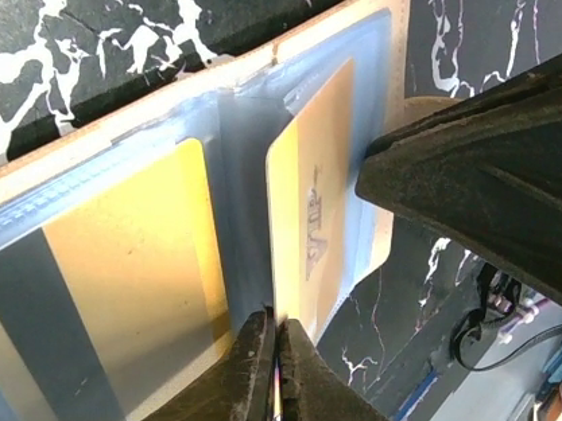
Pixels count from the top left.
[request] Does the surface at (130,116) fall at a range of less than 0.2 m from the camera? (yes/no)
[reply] Yes.
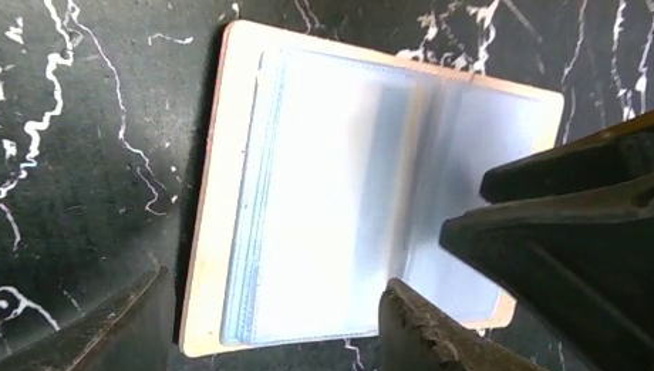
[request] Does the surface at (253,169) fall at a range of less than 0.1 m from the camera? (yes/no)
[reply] No.
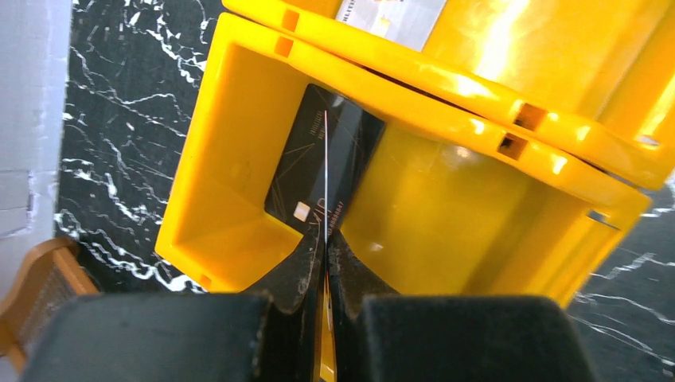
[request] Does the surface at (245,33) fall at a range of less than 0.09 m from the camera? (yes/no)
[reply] No.
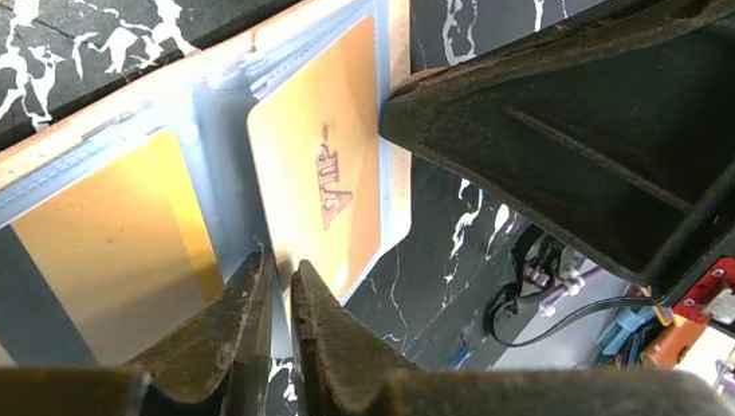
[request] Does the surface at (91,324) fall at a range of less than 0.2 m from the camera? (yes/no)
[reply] Yes.
